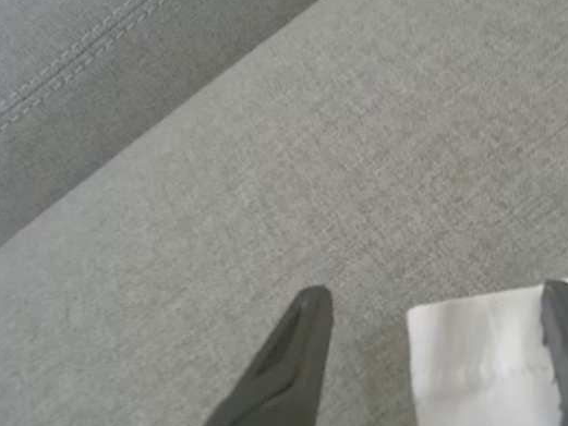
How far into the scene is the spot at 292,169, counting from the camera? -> 0.142 m
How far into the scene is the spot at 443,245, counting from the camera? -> 0.109 m
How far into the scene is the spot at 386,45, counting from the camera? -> 0.147 m
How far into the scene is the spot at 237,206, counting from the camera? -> 0.146 m
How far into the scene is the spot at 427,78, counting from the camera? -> 0.131 m
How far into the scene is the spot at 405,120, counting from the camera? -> 0.129 m
